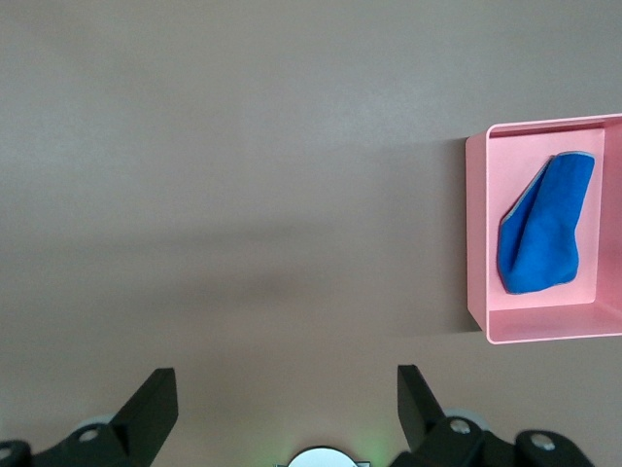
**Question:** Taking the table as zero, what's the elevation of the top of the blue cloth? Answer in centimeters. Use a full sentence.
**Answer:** The top of the blue cloth is 6.2cm above the table.

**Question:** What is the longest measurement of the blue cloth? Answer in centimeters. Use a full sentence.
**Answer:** Taking its longest dimension, the blue cloth measures about 22.0cm.

